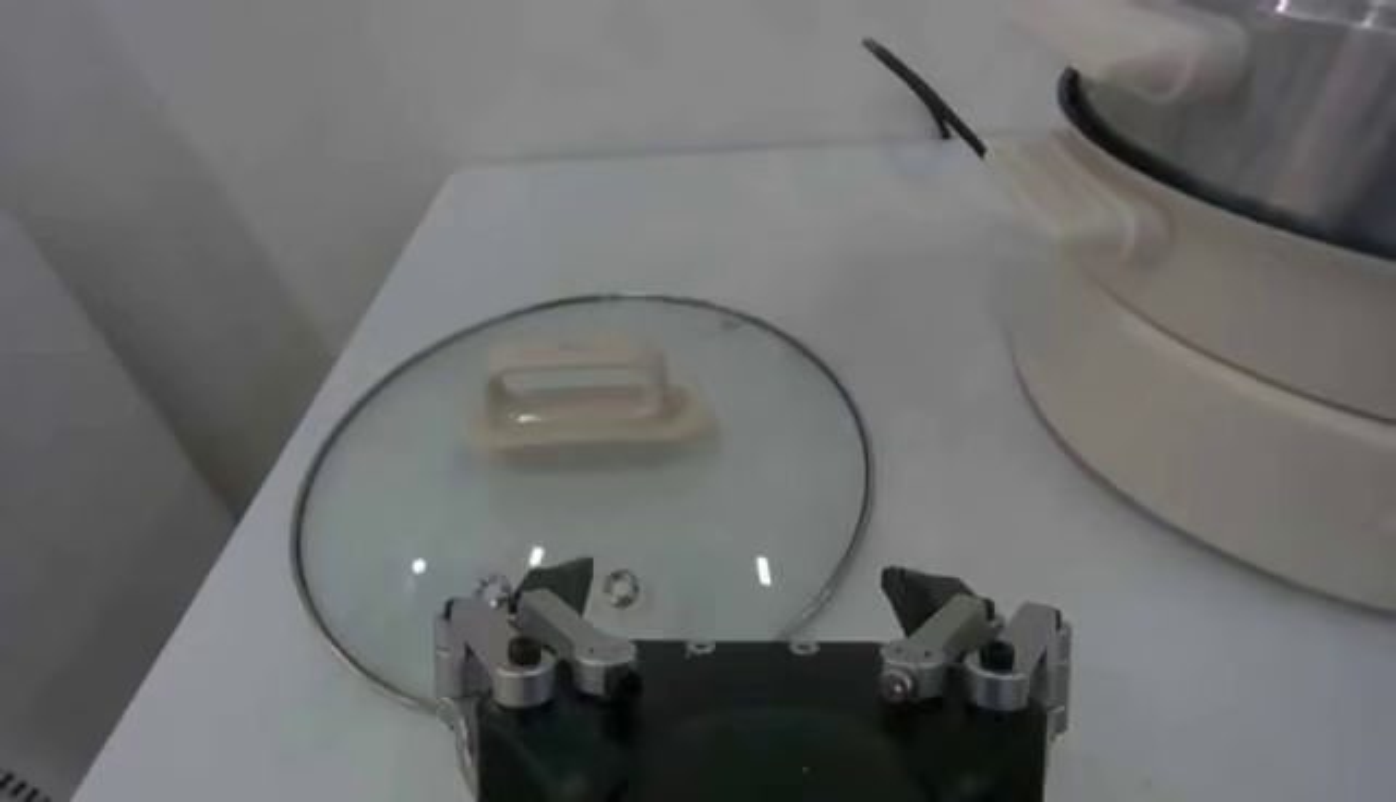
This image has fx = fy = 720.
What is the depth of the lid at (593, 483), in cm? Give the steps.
Physical span ≈ 27.0 cm
Edges: (294, 541), (863, 431)
Span in the image = √((863 − 294)² + (541 − 431)²) = 580 px
Depth = focal length × physical span ÷ span in the image = 720 × 27.0 ÷ 580 = 33.5 cm
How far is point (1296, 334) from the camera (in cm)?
23.4
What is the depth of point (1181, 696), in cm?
25.5
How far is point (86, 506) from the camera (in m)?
0.53
